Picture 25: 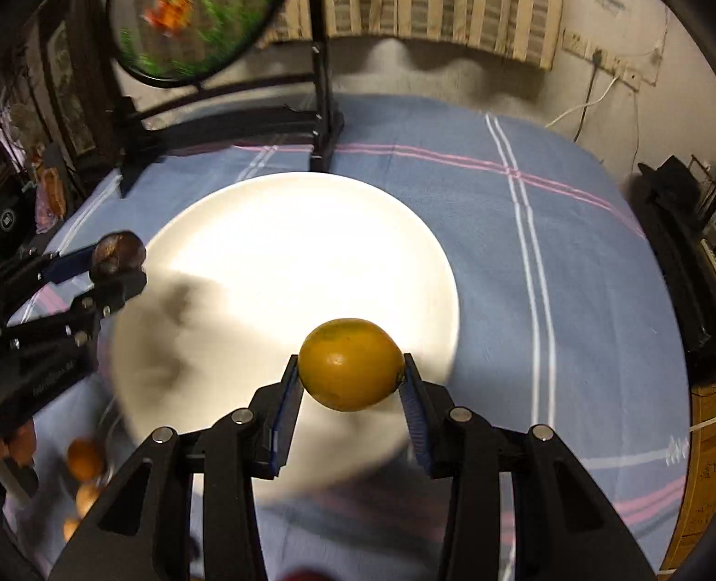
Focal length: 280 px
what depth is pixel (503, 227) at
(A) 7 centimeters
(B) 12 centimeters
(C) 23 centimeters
C
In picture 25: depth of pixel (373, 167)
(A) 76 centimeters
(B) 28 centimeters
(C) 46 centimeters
B
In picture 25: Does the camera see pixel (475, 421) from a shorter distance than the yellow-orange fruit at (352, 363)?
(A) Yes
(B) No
A
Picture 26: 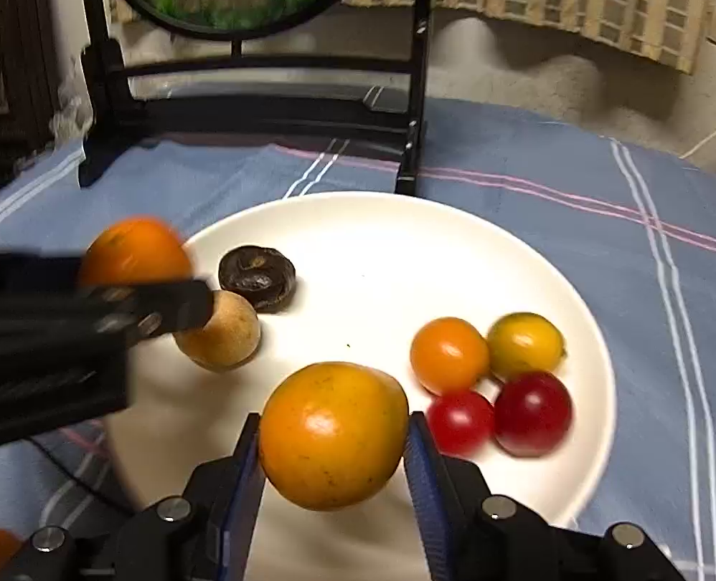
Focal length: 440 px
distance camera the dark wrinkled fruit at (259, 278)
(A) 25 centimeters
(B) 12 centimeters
A
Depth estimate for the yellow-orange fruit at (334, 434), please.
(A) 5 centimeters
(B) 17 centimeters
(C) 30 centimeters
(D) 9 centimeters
D
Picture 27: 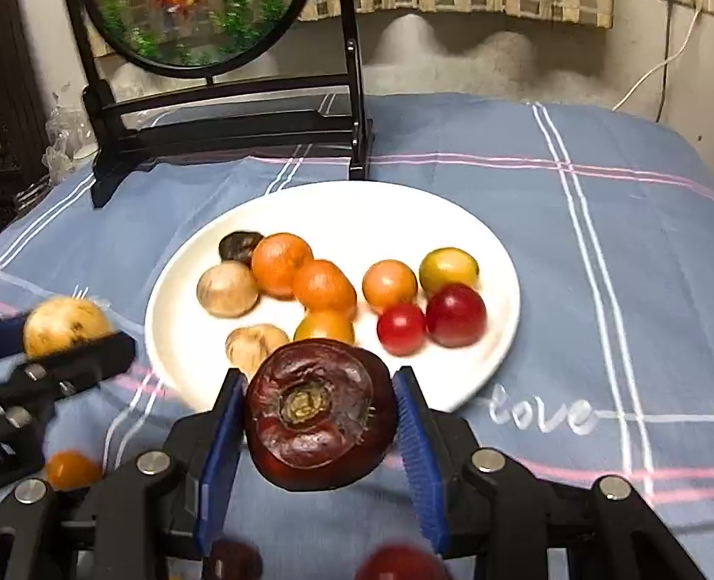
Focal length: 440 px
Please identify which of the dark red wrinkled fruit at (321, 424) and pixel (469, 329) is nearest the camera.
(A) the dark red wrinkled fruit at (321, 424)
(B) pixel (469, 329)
A
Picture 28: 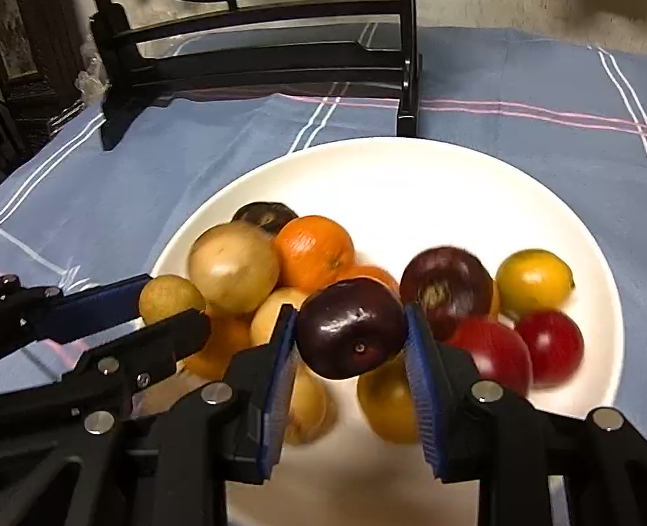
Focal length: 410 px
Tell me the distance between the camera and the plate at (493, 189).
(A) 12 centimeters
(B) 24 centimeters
B
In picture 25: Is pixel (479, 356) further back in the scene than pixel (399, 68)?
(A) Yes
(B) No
B
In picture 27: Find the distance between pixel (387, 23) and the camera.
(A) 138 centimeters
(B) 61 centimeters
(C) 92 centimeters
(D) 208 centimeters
C
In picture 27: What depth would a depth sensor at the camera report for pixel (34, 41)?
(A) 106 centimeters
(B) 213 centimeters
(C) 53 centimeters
A
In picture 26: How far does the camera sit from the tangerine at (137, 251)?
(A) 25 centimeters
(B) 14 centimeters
B
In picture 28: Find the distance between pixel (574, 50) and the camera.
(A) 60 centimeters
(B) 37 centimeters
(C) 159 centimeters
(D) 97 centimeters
B
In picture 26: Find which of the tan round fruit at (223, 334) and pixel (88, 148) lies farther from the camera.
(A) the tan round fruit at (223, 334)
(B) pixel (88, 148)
B
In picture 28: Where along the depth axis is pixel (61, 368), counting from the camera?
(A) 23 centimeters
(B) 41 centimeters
A
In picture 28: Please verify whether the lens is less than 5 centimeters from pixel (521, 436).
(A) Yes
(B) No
B
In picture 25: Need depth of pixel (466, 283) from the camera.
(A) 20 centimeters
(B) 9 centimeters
A
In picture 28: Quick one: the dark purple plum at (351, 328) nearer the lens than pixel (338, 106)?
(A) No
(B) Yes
B
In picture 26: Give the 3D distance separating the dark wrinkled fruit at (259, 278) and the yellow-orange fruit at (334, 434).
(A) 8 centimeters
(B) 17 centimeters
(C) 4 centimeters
B
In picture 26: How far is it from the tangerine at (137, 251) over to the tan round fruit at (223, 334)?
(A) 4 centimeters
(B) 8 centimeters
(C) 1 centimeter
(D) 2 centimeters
B
